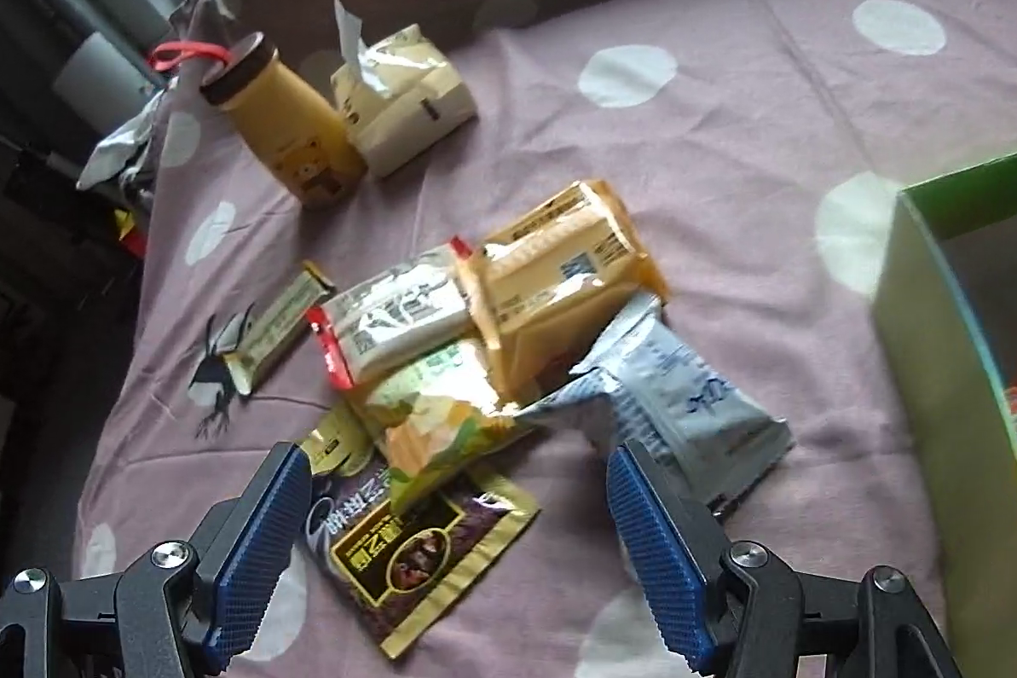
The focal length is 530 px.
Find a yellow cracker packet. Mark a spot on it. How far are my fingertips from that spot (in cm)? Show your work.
Where the fingertips would meet: pixel (465, 457), depth: about 12.9 cm
Yellow cracker packet: pixel (557, 273), depth: about 21.7 cm
Ahead = object depth - fingertip depth = 21.7 - 12.9 = 8.8 cm
Right of the fingertips: about 3.9 cm
Down from the fingertips: about -5.3 cm
Straight-line distance = sqrt(ahead^2 + right^2 + down^2) = sqrt(8.8^2 + 3.9^2 + (-5.3)^2) = 11.0 cm
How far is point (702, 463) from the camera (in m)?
0.152
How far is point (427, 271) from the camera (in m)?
0.276
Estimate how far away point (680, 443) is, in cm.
15.2
